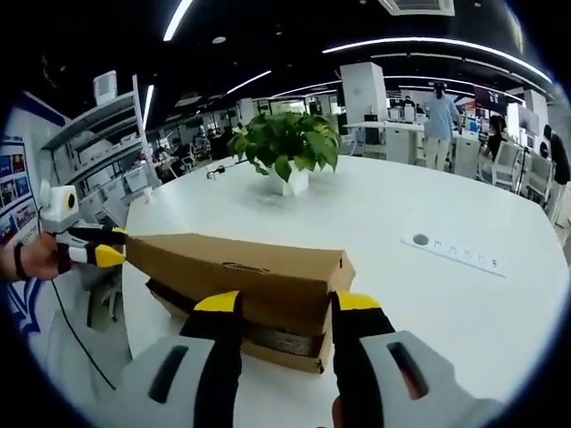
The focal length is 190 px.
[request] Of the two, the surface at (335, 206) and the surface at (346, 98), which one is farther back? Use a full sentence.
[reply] For the surface at (335, 206) versus the surface at (346, 98), the deeper object is the surface at (346, 98).
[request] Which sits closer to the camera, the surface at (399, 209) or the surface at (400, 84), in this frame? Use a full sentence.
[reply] Of the surface at (399, 209) and the surface at (400, 84), nearest the camera position is the surface at (399, 209).
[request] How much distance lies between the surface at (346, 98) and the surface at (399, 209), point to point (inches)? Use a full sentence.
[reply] The distance of the surface at (346, 98) from the surface at (399, 209) is about 215.1 inches.
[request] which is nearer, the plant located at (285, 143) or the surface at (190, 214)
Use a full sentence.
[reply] Comparing how far the plant located at (285, 143) and the surface at (190, 214) are from the camera, the nearer is the plant located at (285, 143).
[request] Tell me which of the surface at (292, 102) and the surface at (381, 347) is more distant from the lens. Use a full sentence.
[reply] Ranking the surface at (292, 102) and the surface at (381, 347) by depth, the farther comes out as the surface at (292, 102).
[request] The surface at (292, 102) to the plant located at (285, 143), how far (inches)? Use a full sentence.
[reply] The straight-line distance between the surface at (292, 102) and the plant located at (285, 143) is 239.0 inches.
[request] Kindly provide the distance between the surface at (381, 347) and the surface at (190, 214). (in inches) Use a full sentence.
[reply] As the crow flies, the surface at (381, 347) to the surface at (190, 214) is 29.8 inches.
